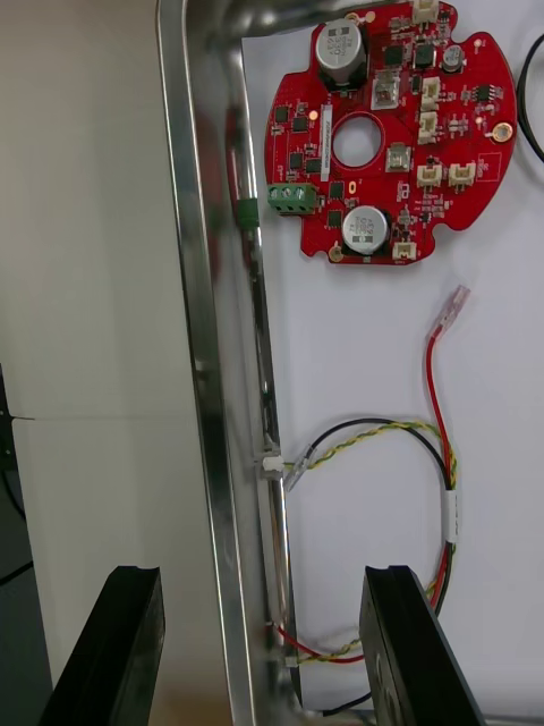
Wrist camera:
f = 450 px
(1) Pushing the circuit board near (447, 127) from its right side in the image, would it travel toward the middle or the edge of the photo?
Solution: the middle
(2) If you stood in front of the camera, facing it, which way, right or left, would you turn your head to look straight at the circuit board near (447, 127)?
Solution: left
